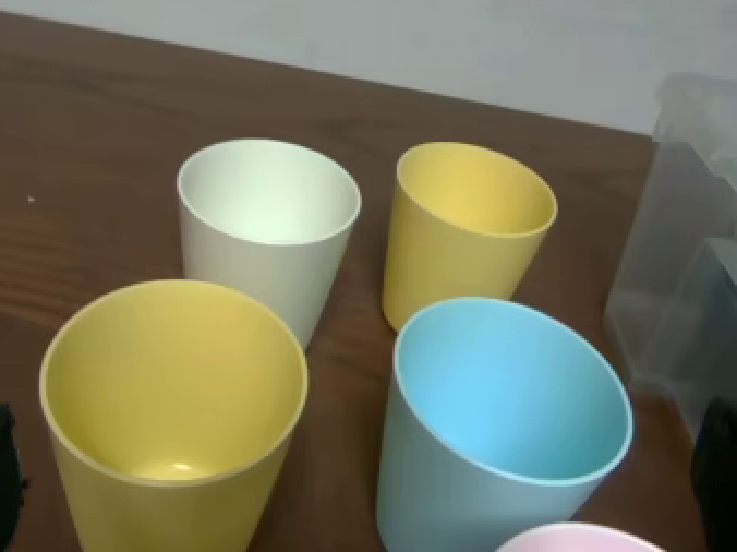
(1) The yellow cup @ (x=476, y=204), left or right of the fingertips, and how much, in centimetres?
Solution: 6.9 cm right
(2) The blue cup @ (x=509, y=415), left or right of the fingertips, and how much, in centimetres?
Solution: 6.4 cm right
(3) Distance the end effector must still advance to draw even with the blue cup @ (x=509, y=415), in centimetres?
Solution: Approx. 13.3 cm
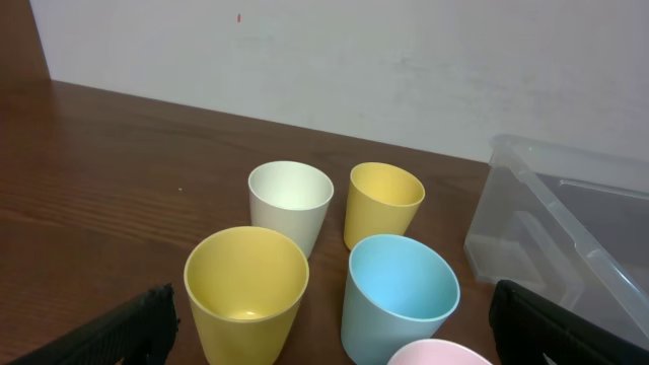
(4) The yellow cup @ (x=379, y=187), left or right of the fingertips, and how much, in centimetres?
Solution: 5.8 cm right
(5) The blue cup @ (x=402, y=289), left or right of the fingertips, and how much, in centimetres?
Solution: 6.3 cm right
(6) Distance the end effector must still advance to draw even with the blue cup @ (x=402, y=289), in centimetres?
Solution: Approx. 13.5 cm
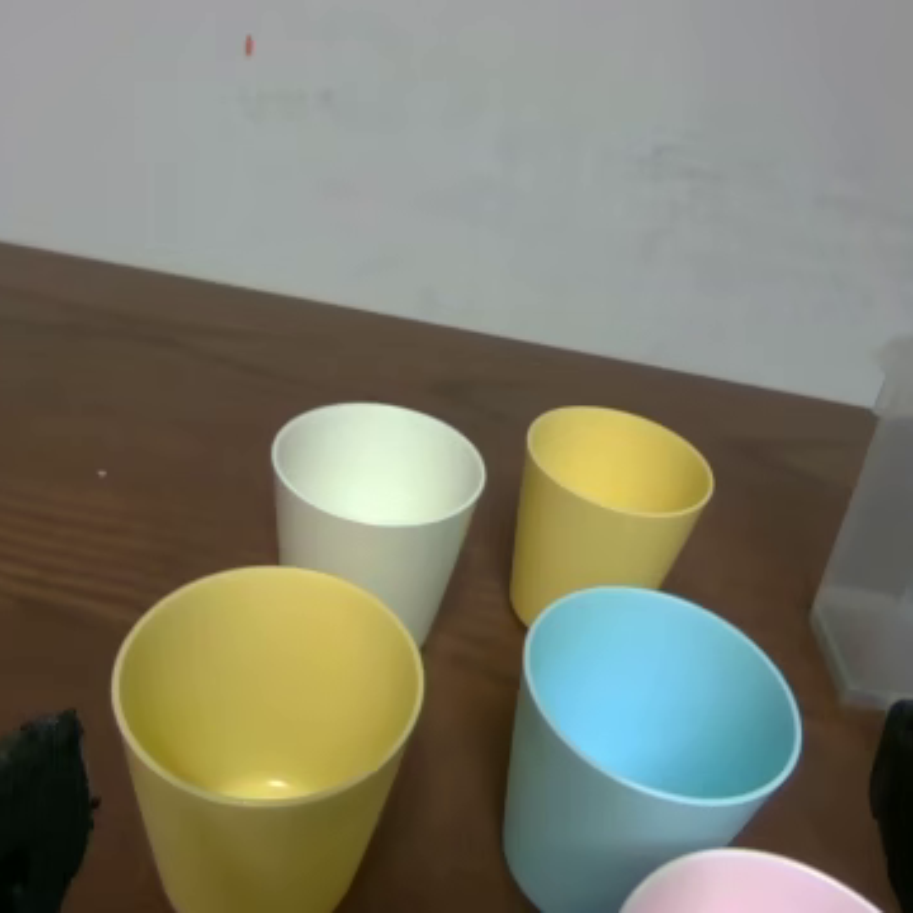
(7) The blue cup @ (x=658, y=724), left or right of the fingertips, and how much, in centimetres?
Solution: 6.4 cm right
(8) The pink cup @ (x=767, y=873), left or right of the fingertips, and how much, in centimetres?
Solution: 7.6 cm right
(9) Distance the end effector must still advance to draw even with the yellow cup @ (x=615, y=478), in centimetres?
Solution: Approx. 24.8 cm
